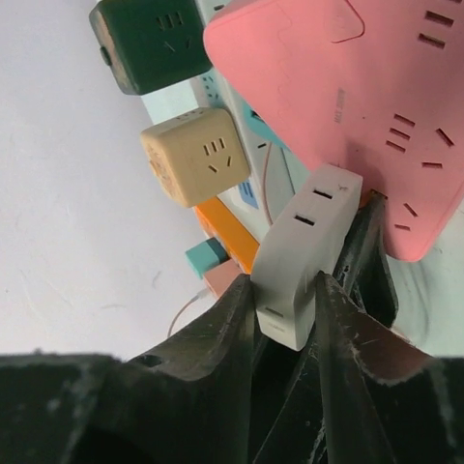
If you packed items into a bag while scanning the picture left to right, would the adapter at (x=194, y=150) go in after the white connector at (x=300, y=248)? no
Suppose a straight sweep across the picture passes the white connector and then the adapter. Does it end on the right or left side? left
